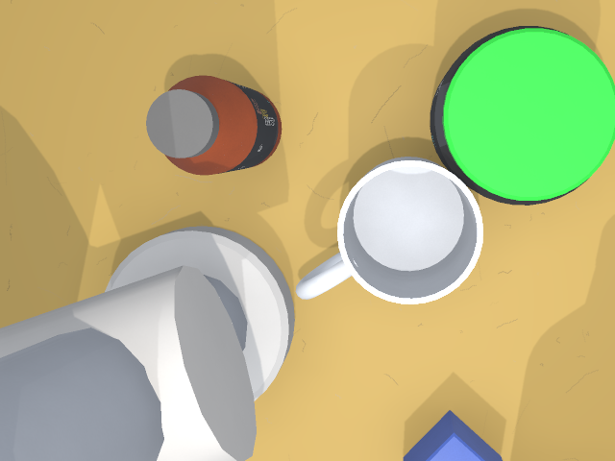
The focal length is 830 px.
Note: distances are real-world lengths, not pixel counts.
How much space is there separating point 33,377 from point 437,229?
0.966 feet

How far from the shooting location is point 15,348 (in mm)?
339

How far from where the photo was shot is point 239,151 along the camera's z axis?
0.402 metres

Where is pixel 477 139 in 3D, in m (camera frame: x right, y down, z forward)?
(0.081, -0.043, 0.394)

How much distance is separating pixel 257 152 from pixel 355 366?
0.157m

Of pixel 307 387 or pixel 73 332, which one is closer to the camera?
pixel 73 332

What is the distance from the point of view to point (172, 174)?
0.515m

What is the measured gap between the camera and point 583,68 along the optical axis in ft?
1.262

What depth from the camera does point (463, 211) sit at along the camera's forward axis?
19.42 inches

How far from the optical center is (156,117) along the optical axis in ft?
1.194

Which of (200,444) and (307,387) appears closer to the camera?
(200,444)

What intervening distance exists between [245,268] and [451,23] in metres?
0.188

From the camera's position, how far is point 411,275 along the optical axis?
0.485 m

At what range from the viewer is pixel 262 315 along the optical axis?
48.2cm

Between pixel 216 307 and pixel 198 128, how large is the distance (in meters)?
0.082

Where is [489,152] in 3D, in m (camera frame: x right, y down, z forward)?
(0.087, -0.037, 0.394)

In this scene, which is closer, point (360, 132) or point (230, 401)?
point (230, 401)
